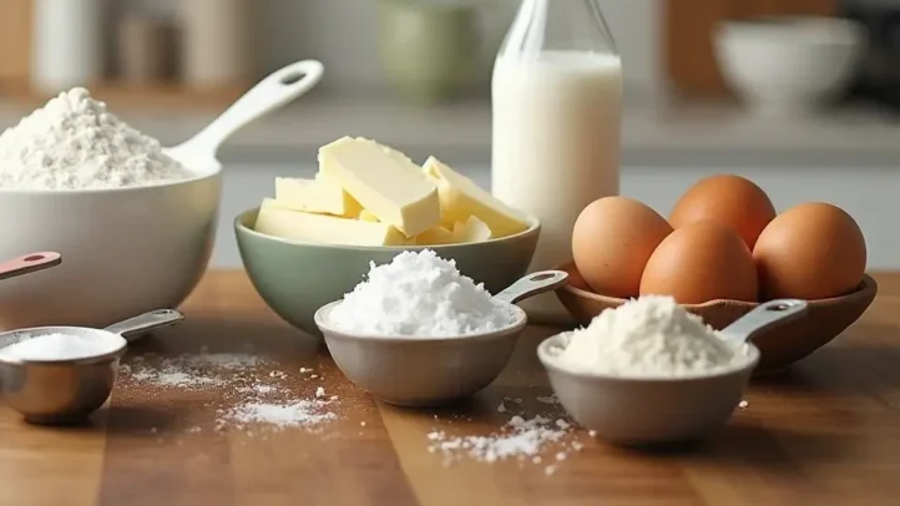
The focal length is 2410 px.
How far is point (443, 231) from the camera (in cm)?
114.3
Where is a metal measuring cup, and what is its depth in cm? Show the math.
Pixel: (662, 395)
Edges: (570, 413), (804, 310)
Size in the image = √((804 - 570)² + (413 - 310)²) = 256 px
True size ≈ 10.4 cm
Distance from the camera = focal length · true size / size in the image = 2410 · 10.4 / 256 = 97.9 cm
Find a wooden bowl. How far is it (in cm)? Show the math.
Pixel: (727, 312)
Edges: (561, 302), (849, 325)
Size in the image = √((849 - 561)² + (325 - 302)²) = 289 px
True size ≈ 13.0 cm
Distance from the camera = focal length · true size / size in the image = 2410 · 13.0 / 289 = 108.4 cm
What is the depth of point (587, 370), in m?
0.983
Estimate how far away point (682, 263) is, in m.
1.076
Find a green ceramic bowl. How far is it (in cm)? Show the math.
Pixel: (348, 266)
Edges: (248, 273), (531, 257)
Size in the image = √((531 - 248)² + (273 - 257)²) = 283 px
True size ≈ 13.3 cm
Distance from the camera = focal length · true size / size in the image = 2410 · 13.3 / 283 = 113.3 cm
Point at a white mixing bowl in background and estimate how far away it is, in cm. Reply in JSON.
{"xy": [97, 229], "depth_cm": 114.0}
